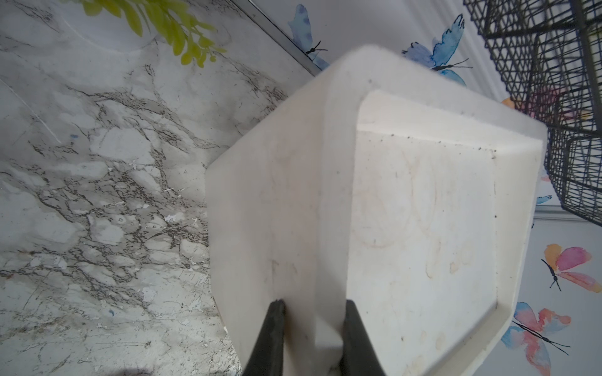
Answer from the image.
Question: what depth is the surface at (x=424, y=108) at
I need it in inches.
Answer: 3.7

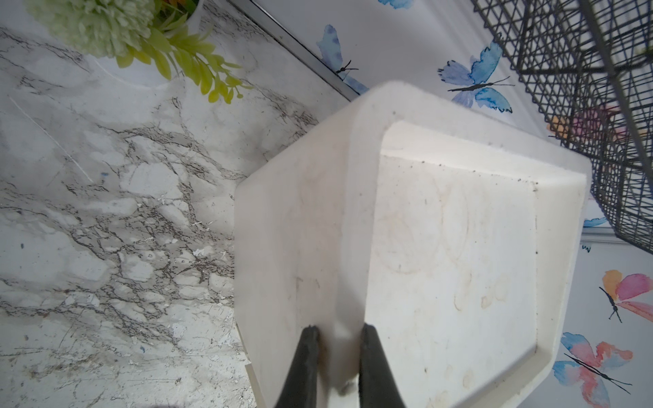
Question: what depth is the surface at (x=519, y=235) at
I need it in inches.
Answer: 8.0

